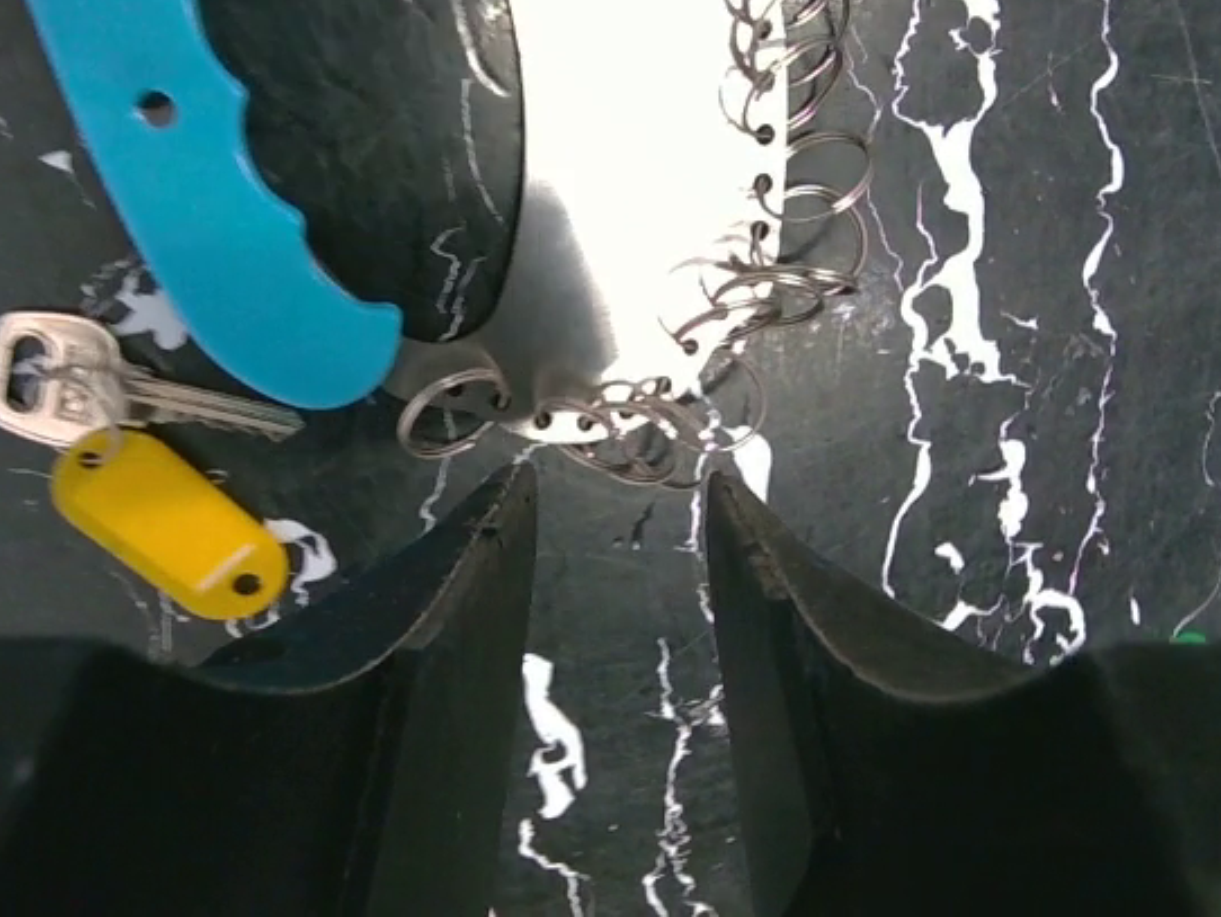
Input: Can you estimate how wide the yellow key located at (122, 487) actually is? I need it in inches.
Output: Roughly 0.9 in
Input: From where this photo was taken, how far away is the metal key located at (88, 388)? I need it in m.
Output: Roughly 0.160 m
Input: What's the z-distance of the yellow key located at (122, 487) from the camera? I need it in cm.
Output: Roughly 16.5 cm
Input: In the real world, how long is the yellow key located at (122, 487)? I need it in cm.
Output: Roughly 4.8 cm
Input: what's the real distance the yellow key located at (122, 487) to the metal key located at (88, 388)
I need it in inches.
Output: Roughly 0.8 in
